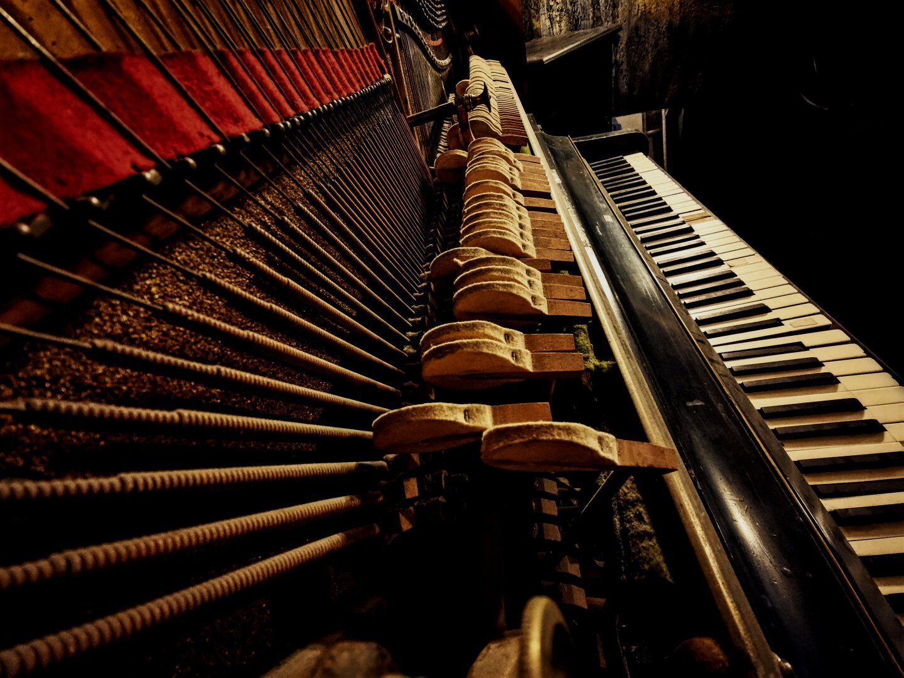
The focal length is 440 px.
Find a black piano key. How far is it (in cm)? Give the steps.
Position in the image: (829, 429)
Edges: (773, 432), (884, 427)
Span in pixels = sqrt((884 - 773)^2 + (432 - 427)^2) = 111 px
True span ≈ 9.3 cm
Distance = focal length * true span / span in pixels = 440 * 9.3 / 111 = 36.9 cm
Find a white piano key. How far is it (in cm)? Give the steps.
Position in the image: (834, 388)
Edges: (749, 397), (893, 379)
Span in pixels = sqrt((893 - 749)^2 + (397 - 379)^2) = 145 px
True span ≈ 13.0 cm
Distance = focal length * true span / span in pixels = 440 * 13.0 / 145 = 39.4 cm
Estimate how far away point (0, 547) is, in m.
0.15
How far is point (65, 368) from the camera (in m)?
0.18
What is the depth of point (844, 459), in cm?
35.2
